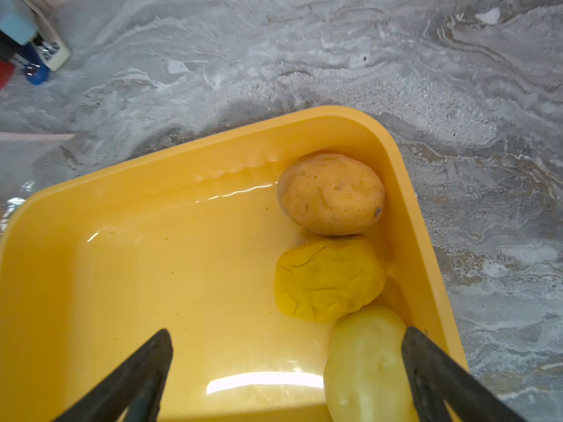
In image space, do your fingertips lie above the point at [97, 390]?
yes
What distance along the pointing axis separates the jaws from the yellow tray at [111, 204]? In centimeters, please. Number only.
16
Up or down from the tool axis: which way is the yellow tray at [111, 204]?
down
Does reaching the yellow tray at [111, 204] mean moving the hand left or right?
left
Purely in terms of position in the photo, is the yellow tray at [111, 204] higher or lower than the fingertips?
higher
